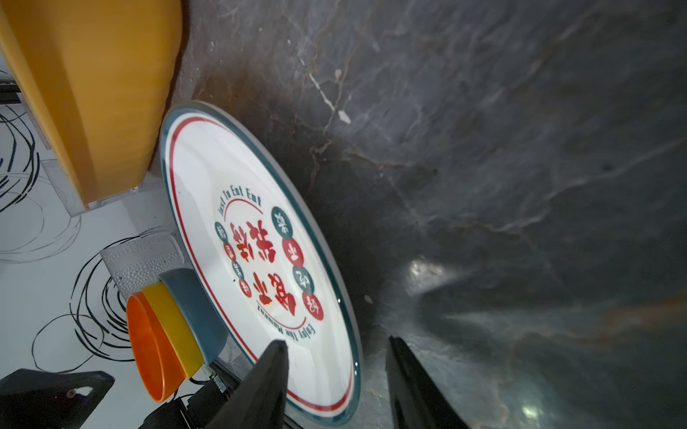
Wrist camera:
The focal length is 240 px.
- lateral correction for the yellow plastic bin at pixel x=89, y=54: left
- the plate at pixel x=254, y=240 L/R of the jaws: left
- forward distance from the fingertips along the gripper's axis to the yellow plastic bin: 6.4 centimetres
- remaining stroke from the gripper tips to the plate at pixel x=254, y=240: 7.5 centimetres
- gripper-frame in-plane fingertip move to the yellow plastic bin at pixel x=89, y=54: left: 10.7 centimetres / up: 9.8 centimetres
